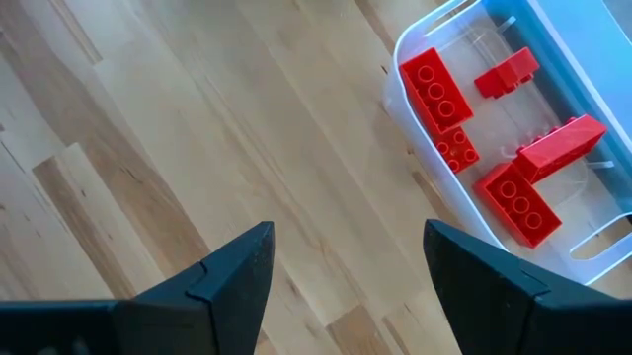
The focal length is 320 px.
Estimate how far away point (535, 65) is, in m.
0.25
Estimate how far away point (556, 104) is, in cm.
27.8
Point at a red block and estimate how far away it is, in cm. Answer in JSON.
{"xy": [439, 104], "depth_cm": 25.2}
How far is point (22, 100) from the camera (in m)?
0.26
